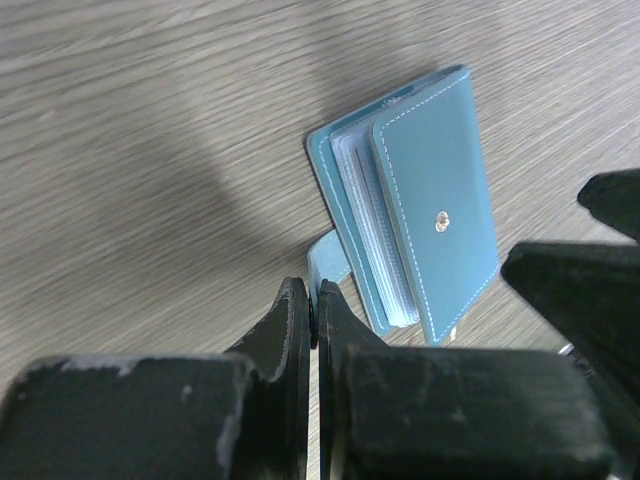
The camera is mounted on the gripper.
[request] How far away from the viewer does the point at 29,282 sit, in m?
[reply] about 0.114 m
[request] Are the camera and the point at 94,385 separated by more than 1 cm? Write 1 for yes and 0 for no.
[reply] 1
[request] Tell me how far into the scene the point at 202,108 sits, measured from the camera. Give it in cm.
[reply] about 12.8 cm
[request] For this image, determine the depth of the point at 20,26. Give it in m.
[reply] about 0.100 m
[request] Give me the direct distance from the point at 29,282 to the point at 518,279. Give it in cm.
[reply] about 14.0 cm
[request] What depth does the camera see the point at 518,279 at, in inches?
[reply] about 4.2 in
